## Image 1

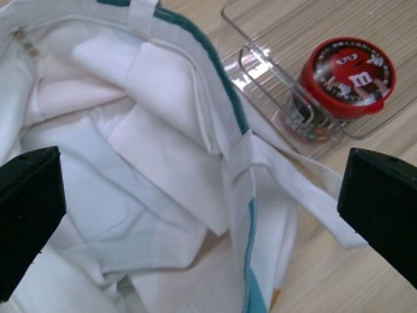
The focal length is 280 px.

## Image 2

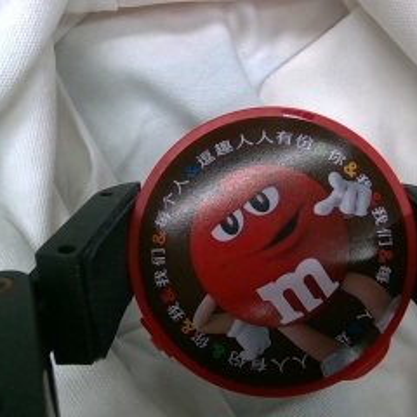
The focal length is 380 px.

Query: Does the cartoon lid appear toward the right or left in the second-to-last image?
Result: Right
